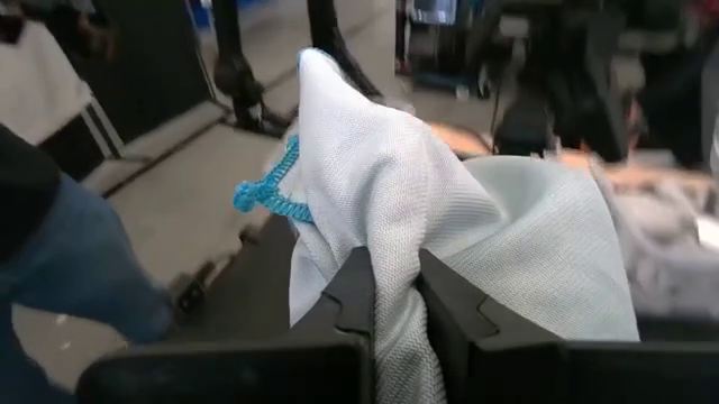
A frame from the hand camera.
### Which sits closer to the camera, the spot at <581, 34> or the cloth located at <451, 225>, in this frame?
the cloth located at <451, 225>

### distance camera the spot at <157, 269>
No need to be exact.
164cm

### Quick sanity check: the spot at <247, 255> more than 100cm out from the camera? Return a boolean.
false

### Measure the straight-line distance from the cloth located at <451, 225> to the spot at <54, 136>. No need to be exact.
255cm

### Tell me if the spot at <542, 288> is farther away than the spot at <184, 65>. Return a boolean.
false

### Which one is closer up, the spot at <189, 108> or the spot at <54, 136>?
the spot at <54, 136>

